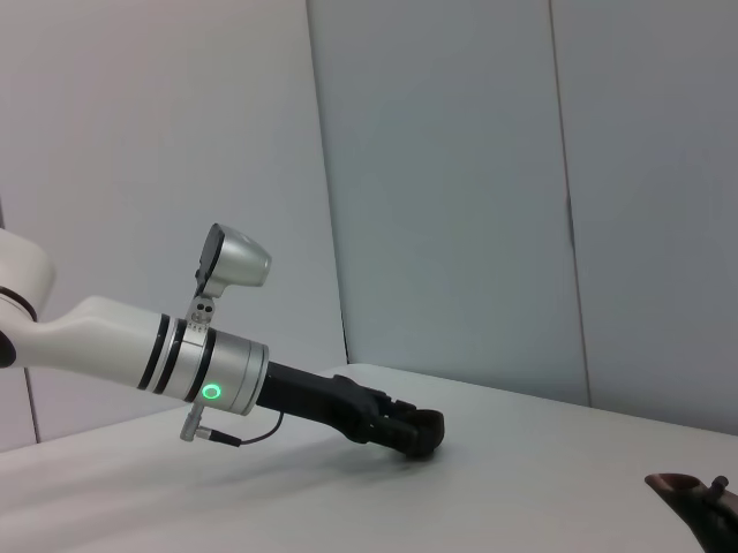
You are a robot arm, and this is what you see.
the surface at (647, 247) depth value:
24 in
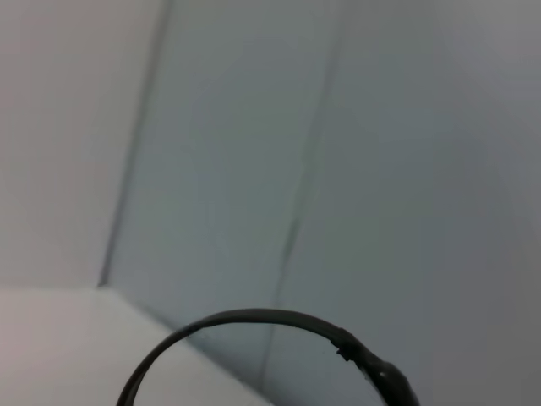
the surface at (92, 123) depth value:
31 in
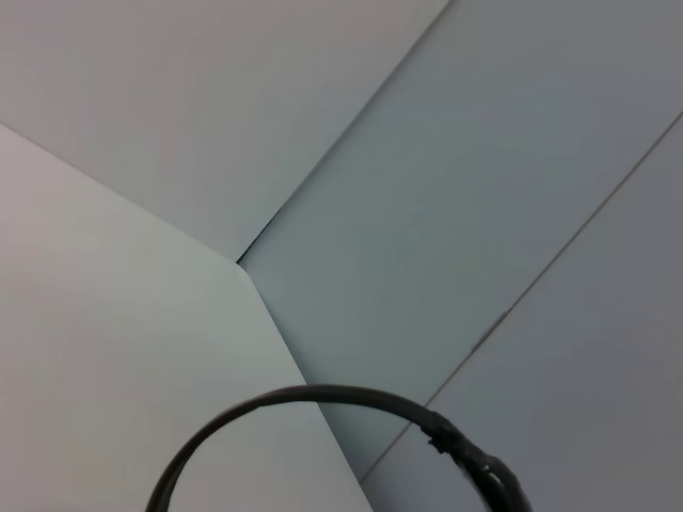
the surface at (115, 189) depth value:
30 in
